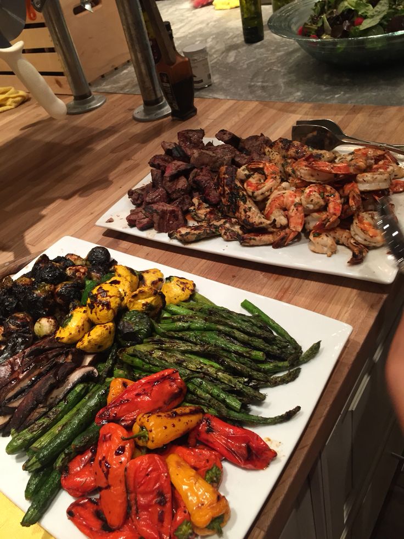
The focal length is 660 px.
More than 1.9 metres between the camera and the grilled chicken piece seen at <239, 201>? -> No
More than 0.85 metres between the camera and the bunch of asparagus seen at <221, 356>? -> No
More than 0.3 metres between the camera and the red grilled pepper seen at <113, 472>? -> Yes
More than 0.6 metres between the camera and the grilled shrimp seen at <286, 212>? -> Yes
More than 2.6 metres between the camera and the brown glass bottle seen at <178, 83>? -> No
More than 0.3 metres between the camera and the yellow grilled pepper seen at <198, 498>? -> Yes
